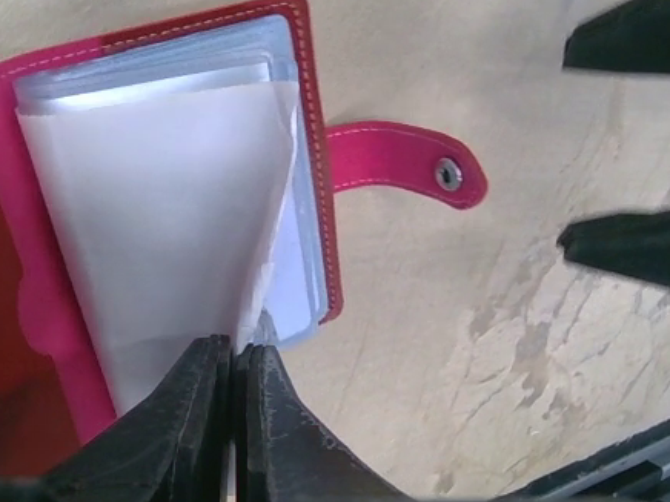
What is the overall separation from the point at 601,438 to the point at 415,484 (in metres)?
0.160

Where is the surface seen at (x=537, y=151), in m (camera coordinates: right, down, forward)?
(0.080, -0.040, 0.274)

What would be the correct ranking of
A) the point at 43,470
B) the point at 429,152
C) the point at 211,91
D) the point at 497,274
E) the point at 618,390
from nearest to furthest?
1. the point at 211,91
2. the point at 43,470
3. the point at 429,152
4. the point at 497,274
5. the point at 618,390

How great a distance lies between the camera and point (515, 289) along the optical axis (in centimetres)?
29.6

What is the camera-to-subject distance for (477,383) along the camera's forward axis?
30.0cm

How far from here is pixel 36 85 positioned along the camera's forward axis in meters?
0.136

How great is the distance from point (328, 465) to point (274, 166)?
7.7 cm

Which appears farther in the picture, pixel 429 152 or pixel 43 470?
pixel 429 152

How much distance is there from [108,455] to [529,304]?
0.254m

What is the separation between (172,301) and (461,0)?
0.144 meters

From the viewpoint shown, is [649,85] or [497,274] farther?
[649,85]

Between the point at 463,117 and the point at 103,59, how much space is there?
13.9 cm

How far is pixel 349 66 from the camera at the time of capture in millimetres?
201

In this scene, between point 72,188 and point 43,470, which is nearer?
point 72,188

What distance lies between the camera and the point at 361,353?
0.806 feet

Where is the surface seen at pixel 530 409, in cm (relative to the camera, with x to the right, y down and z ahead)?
(9.5, 7.8, 33.8)

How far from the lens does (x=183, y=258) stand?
0.144 metres

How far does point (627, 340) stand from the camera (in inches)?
15.03

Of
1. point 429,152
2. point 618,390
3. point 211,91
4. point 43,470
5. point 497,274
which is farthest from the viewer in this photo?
point 618,390

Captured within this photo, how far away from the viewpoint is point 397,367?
0.261m

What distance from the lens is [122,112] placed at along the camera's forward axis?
0.135m

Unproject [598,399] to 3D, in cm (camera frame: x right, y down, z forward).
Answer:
(14.5, 8.3, 38.4)

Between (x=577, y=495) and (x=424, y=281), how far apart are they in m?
0.228
